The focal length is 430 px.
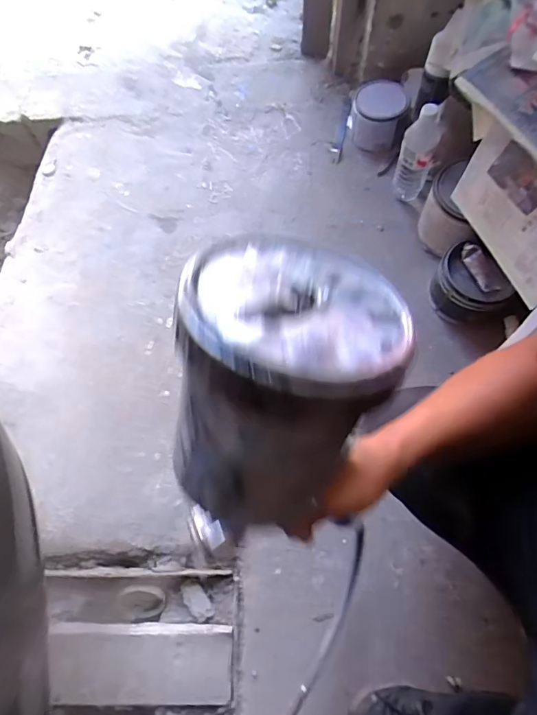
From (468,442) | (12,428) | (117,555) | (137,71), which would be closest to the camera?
(468,442)

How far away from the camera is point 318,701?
0.68 meters

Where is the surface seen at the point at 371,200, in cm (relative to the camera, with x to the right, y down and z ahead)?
(24.5, -37.3, 102.3)

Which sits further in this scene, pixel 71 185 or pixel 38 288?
pixel 71 185

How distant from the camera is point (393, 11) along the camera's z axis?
0.93 metres

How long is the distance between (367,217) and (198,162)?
45.5 centimetres

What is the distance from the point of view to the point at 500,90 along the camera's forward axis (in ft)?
1.95

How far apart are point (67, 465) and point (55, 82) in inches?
44.34

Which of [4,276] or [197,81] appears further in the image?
[197,81]

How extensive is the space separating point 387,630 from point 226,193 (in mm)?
957

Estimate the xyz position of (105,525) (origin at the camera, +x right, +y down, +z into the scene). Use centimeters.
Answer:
(-29.4, 30.4, 78.0)

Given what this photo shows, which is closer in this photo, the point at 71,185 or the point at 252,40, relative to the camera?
the point at 71,185

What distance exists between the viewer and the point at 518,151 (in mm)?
650

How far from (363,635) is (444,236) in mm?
766

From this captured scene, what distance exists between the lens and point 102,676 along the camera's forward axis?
69.3 centimetres

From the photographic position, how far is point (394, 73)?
1232 millimetres

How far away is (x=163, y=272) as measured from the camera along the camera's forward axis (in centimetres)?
98.3

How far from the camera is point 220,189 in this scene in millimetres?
1046

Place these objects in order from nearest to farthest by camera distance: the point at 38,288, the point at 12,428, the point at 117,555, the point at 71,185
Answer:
the point at 117,555 < the point at 12,428 < the point at 38,288 < the point at 71,185

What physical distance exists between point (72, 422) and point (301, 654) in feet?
1.91

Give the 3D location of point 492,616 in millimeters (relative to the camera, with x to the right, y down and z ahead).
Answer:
(358, 414, 689)

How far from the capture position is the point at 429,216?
885mm

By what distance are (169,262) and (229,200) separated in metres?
0.21
